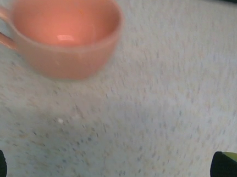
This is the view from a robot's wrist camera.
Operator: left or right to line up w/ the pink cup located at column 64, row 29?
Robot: Left
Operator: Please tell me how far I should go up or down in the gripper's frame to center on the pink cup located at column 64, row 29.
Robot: Up: 0.010 m
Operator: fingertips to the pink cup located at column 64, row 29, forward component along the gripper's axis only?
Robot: 0.209 m
